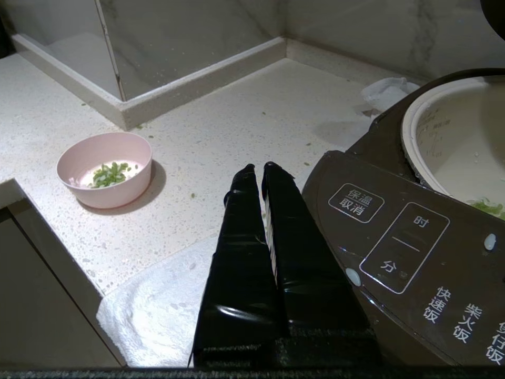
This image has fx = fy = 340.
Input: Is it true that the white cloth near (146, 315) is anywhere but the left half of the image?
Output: no
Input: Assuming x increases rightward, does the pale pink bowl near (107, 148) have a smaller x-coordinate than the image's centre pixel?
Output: yes
